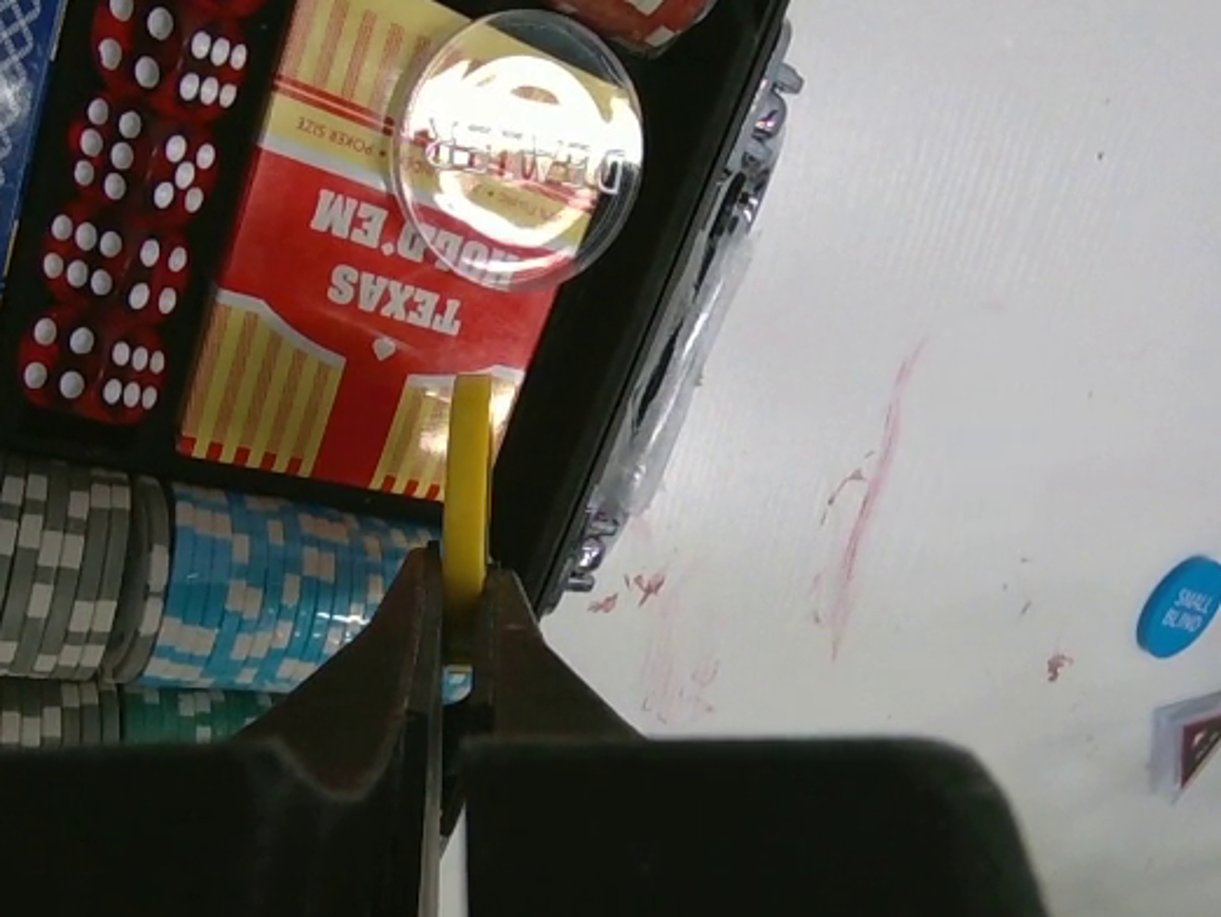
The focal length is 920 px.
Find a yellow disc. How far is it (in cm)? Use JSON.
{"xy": [471, 438], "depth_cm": 13.6}
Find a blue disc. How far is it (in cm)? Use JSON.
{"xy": [1187, 597], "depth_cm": 40.2}
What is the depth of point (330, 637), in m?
0.175
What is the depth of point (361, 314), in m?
0.173
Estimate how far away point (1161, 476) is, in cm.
36.3
